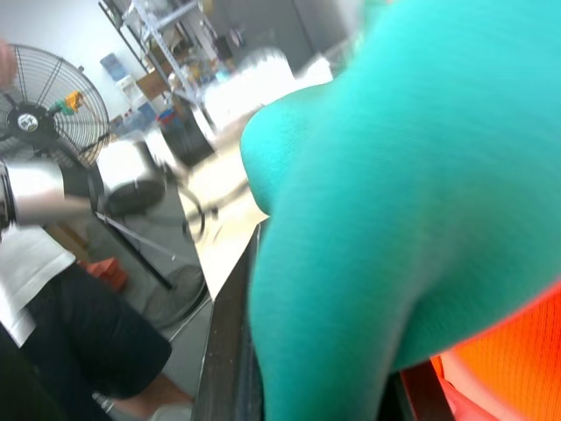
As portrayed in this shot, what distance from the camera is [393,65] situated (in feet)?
0.178

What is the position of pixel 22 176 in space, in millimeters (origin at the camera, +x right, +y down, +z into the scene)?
(-254, -34, 342)

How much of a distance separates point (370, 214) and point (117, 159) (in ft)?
1.192

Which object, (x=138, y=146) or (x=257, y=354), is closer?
(x=257, y=354)

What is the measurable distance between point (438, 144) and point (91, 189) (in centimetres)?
37.8

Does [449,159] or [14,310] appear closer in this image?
[449,159]

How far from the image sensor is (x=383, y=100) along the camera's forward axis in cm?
5.5

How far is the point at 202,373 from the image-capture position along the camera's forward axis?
0.062m

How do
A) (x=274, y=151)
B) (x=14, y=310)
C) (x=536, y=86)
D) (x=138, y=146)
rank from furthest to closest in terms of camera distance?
(x=14, y=310)
(x=138, y=146)
(x=274, y=151)
(x=536, y=86)

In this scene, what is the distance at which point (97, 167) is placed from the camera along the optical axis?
36.5 centimetres

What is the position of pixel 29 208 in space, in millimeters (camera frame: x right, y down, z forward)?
(-248, -2, 344)

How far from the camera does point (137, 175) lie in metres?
0.358

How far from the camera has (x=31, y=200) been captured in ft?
1.125

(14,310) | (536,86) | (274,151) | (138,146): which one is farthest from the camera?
(14,310)

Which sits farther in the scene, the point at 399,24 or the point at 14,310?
the point at 14,310

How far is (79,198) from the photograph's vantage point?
14.21 inches

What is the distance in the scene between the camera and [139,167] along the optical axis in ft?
1.189

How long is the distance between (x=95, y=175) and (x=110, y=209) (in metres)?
0.039

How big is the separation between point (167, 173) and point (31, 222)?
0.146m

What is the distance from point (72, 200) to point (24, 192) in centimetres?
4.3

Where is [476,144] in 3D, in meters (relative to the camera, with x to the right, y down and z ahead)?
(0.031, -0.010, 0.054)

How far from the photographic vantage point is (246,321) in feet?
0.206
